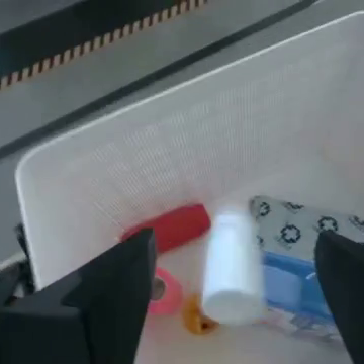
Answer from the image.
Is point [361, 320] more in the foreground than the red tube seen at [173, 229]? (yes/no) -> Yes
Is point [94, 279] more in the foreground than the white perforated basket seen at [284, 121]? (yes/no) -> Yes
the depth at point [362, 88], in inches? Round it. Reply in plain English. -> The distance from the camera to point [362, 88] is 14 inches.
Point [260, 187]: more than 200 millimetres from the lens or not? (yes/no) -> Yes
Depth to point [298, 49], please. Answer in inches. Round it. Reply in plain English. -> Point [298, 49] is at a depth of 13 inches.
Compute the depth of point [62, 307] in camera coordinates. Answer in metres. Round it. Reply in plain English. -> The z-distance from the camera to point [62, 307] is 0.06 metres.
